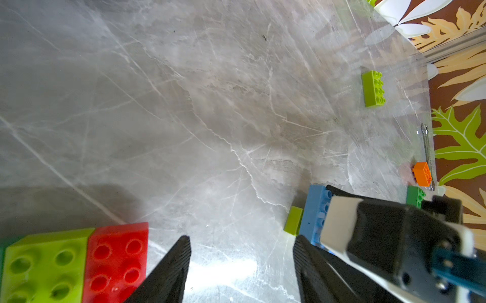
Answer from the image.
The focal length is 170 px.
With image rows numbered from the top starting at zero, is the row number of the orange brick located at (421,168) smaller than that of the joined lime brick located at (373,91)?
no
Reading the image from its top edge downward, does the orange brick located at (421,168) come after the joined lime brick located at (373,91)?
yes
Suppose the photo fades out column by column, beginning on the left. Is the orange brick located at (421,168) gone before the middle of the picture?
no
